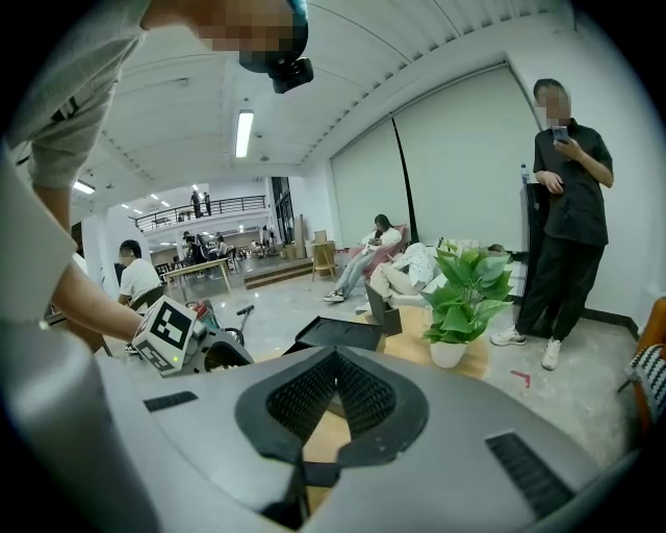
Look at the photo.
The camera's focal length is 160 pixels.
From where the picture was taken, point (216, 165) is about 2.64 m away.
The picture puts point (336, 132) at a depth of 2.41 m.
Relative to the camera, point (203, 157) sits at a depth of 2.21 m.
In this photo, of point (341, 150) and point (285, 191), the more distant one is point (285, 191).
